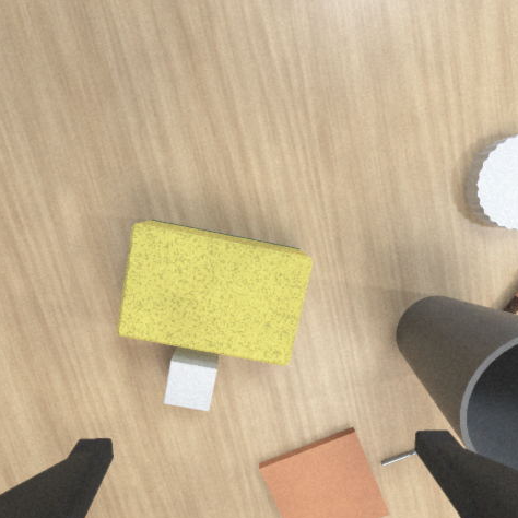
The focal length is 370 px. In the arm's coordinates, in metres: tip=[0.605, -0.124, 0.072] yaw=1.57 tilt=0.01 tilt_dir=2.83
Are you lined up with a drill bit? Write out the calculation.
Drill bit: pixel (398, 458)
Going straight down, the gripper lands at: (251, 325)
Gap right in the image ≈ 0.108 m
Gap up in the image ≈ -0.121 m
Image right, in the arm's axes = (cos(yaw), sin(yaw)) = (cos(1.57), sin(1.57)) = (0.001, 1.000)
Image up, in the arm's axes = (-sin(yaw), cos(yaw)) = (-1.000, 0.001)
Move = gap right × image right + gap up × image up = 0.108 × (0.001, 1.000) + (-0.121) × (-1.000, 0.001) = (0.121, 0.108) m
Target = tip + move = (0.605, -0.124) + (0.121, 0.108) = (0.726, -0.016) m
Distance to move = √(0.121² + 0.108²) = 0.162 m
Lined up (within 0.02 m)? 0.162 ≥ 0.02, so no
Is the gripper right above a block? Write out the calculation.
Block: pixel (191, 378)
Going straight down, the gripper lands at: (251, 325)
Gap right in the image ≈ -0.039 m
Gap up in the image ≈ -0.038 m
Image right, in the arm's axes = (cos(yaw), sin(yaw)) = (cos(1.57), sin(1.57)) = (0.001, 1.000)
Image up, in the arm's axes = (-sin(yaw), cos(yaw)) = (-1.000, 0.001)
Move = gap right × image right + gap up × image up = -0.039 × (0.001, 1.000) + (-0.038) × (-1.000, 0.001) = (0.038, -0.039) m
Target = tip + move = (0.605, -0.124) + (0.038, -0.039) = (0.643, -0.163) m
Distance to move = √(0.038² + (-0.039)²) = 0.054 m
Lined up (within 0.02 m)? 0.054 ≥ 0.02, so no
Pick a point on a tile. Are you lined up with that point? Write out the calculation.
Tile: pixel (325, 483)
Going straight down, the gripper lands at: (251, 325)
Gap right in the image ≈ 0.053 m
Gap up in the image ≈ -0.138 m
Image right, in the arm's axes = (cos(yaw), sin(yaw)) = (cos(1.57), sin(1.57)) = (0.001, 1.000)
Image up, in the arm's axes = (-sin(yaw), cos(yaw)) = (-1.000, 0.001)
Move = gap right × image right + gap up × image up = 0.053 × (0.001, 1.000) + (-0.138) × (-1.000, 0.001) = (0.138, 0.053) m
Target = tip + move = (0.605, -0.124) + (0.138, 0.053) = (0.743, -0.071) m
Distance to move = √(0.138² + 0.053²) = 0.148 m
Lined up (within 0.02 m)? 0.148 ≥ 0.02, so no
